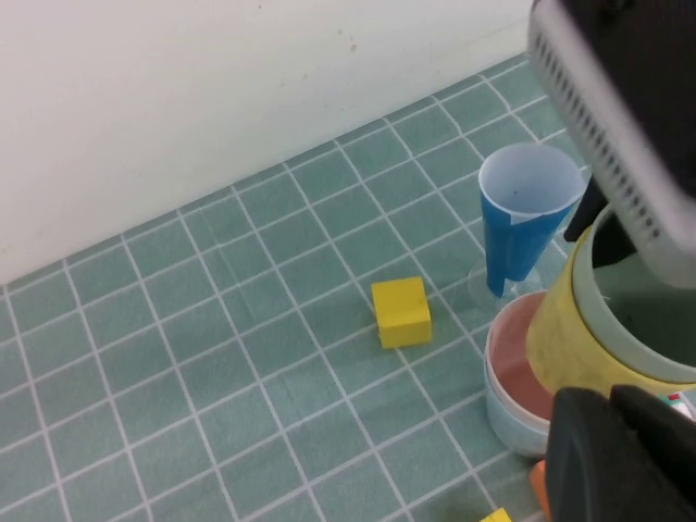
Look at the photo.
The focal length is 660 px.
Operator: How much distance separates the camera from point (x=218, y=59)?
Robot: It's roughly 0.474 m from the lens.
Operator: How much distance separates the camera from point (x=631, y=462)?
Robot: It's roughly 0.087 m from the lens.
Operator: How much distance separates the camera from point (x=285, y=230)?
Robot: It's roughly 0.542 m from the lens.
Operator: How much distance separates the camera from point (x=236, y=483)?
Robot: It's roughly 0.436 m from the lens.
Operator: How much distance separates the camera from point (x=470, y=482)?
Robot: It's roughly 0.424 m from the lens.
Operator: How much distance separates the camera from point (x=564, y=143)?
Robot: It's roughly 0.568 m from the lens.
